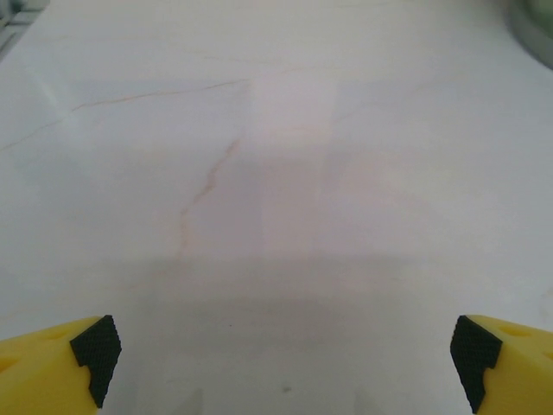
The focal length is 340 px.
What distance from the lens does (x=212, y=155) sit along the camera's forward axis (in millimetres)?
219

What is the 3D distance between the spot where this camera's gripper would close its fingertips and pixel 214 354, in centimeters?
6.9

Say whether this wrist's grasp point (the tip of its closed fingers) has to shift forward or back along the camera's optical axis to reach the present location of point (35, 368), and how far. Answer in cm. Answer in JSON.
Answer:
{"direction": "back", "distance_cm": 2.8}

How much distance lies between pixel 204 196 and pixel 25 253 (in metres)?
0.098

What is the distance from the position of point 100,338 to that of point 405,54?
303 mm

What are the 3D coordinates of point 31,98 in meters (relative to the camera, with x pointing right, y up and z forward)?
(-0.186, 0.082, 0.255)

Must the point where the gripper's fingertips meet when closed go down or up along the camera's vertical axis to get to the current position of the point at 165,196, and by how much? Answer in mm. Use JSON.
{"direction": "up", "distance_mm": 41}

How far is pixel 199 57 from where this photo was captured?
0.286 m

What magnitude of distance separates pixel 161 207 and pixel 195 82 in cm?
12.0

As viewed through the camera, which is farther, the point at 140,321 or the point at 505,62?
the point at 505,62

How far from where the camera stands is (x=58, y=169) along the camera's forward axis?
0.213 m

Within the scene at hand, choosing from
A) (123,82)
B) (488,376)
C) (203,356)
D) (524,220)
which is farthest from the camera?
(123,82)

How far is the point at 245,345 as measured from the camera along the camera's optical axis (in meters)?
0.151

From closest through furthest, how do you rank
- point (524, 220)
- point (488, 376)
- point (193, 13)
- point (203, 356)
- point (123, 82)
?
point (488, 376) < point (203, 356) < point (524, 220) < point (123, 82) < point (193, 13)

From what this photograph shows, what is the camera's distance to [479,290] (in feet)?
0.542

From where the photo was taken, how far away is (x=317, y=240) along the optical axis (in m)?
0.182

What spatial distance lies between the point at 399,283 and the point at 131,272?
0.442 ft

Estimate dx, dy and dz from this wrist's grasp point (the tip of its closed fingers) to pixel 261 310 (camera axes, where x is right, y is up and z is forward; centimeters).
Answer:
(-0.9, -1.4, 6.7)

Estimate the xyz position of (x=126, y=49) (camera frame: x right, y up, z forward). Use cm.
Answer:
(-13.1, 13.7, 29.4)

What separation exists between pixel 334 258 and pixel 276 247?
31 millimetres

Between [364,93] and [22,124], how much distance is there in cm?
24.8

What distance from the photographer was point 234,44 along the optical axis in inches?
11.72

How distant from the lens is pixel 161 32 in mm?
312

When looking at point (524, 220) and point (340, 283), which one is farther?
point (524, 220)

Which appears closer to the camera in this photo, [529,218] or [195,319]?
[195,319]

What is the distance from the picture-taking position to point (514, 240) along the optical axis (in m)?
0.181

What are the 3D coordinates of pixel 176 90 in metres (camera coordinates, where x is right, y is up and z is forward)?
(-0.077, 0.089, 0.260)
